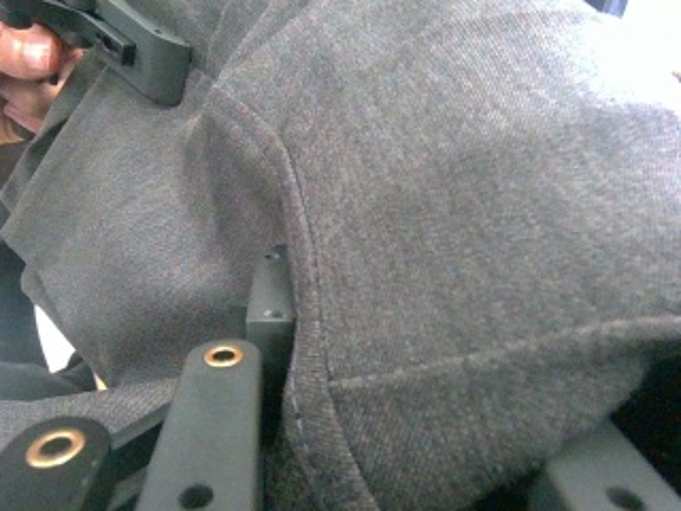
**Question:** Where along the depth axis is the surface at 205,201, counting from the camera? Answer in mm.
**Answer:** It's about 139 mm away.

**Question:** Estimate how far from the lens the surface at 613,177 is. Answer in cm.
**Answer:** It's about 6.3 cm away.

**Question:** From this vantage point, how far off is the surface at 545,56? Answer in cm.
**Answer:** Looks like 7.4 cm.

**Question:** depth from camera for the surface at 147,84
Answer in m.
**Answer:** Approximately 0.158 m.

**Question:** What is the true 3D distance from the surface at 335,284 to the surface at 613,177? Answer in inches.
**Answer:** It's about 1.6 in.

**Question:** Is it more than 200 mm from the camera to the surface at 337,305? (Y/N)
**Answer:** N

